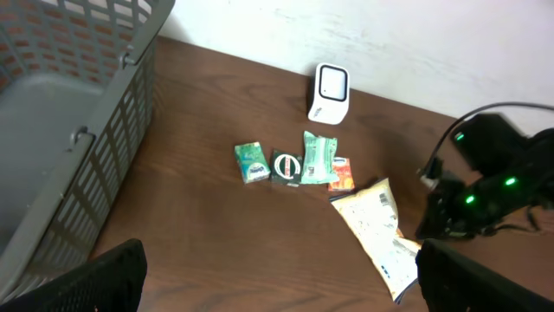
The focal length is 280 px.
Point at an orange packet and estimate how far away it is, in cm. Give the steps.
Position in the image: (343, 185)
Endpoints: (341, 158), (341, 190)
Apparent size = 190 − 158 = 32 px
Physical size ≈ 7.1 cm
Depth = focal length × physical size / apparent size = 280 × 7.1 / 32 = 62.1 cm
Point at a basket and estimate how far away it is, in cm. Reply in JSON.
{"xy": [78, 42], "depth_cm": 46.4}
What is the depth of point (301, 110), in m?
0.690
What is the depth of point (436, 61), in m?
0.695
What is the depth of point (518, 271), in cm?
65.5
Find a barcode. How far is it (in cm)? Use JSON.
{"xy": [383, 198], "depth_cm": 59.9}
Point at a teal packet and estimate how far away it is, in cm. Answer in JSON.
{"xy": [318, 172], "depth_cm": 57.6}
